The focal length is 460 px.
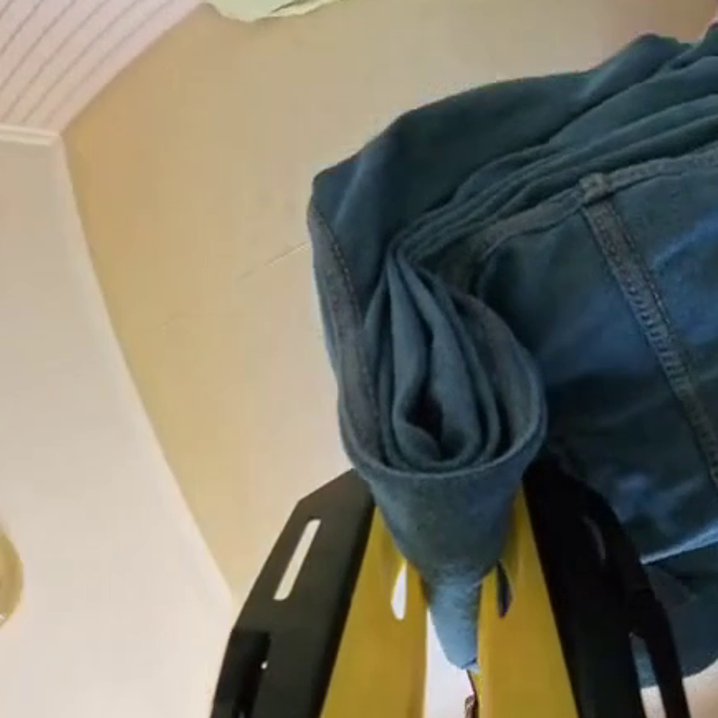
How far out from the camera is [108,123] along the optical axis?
1.706m

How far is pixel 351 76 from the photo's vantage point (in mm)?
1356

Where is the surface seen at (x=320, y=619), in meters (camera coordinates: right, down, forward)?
(-0.008, 0.043, 0.070)

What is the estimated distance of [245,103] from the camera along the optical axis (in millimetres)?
1494

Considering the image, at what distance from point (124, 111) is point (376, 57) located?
1036 millimetres

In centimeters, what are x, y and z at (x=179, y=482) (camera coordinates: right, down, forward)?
(-78.9, 49.4, 189.7)

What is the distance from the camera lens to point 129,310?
1.813 m

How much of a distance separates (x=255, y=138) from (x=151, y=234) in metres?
0.542

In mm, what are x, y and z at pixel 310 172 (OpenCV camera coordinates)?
(-168, -599, 1470)

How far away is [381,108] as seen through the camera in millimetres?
1345

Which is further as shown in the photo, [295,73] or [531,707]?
[295,73]

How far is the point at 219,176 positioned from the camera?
5.172 feet

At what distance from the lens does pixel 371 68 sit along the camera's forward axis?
133.0 cm

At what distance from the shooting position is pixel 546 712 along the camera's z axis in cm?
4.9

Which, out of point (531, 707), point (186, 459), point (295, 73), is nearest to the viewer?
point (531, 707)

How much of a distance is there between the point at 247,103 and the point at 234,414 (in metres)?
1.103

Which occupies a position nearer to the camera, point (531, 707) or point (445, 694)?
point (531, 707)

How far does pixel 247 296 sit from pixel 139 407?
71.1cm

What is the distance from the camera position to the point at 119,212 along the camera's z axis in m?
1.747

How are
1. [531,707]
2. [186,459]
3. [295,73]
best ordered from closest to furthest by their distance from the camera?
[531,707], [295,73], [186,459]

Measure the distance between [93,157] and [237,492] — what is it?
152.3 centimetres

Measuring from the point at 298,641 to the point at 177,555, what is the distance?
2022mm
